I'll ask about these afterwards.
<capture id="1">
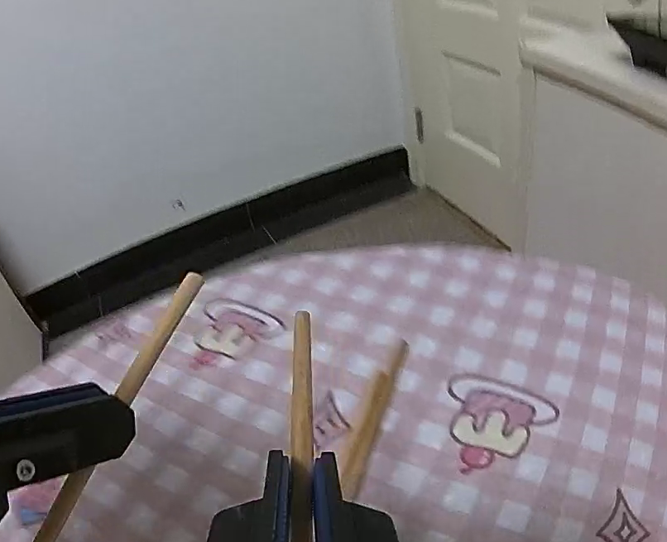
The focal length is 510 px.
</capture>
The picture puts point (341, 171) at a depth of 1.7 metres.
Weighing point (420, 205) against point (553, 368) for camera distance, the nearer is point (553, 368).
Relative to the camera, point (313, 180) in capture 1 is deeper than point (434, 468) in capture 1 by 1.5 metres.
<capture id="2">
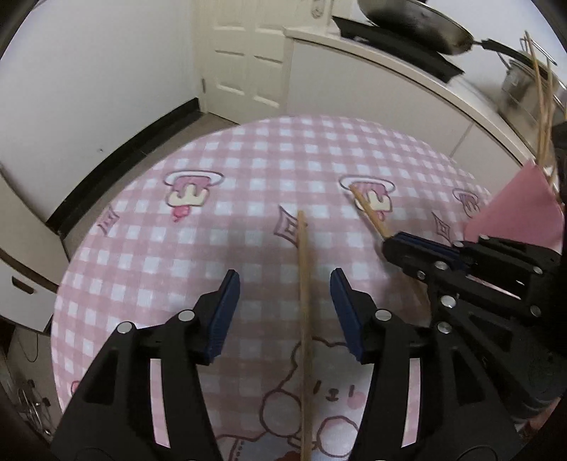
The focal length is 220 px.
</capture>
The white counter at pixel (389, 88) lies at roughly 0.3 metres from the camera.
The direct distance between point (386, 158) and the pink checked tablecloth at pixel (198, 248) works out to 0.2 metres.
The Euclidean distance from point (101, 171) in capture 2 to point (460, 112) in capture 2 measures 1.6 metres.
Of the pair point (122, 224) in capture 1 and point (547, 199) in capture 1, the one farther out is point (122, 224) in capture 1.
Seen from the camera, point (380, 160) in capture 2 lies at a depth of 0.2 metres.
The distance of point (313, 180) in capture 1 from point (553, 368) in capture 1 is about 1.5 metres.
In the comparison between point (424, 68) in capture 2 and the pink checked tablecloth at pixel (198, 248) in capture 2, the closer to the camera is the pink checked tablecloth at pixel (198, 248) in capture 2.
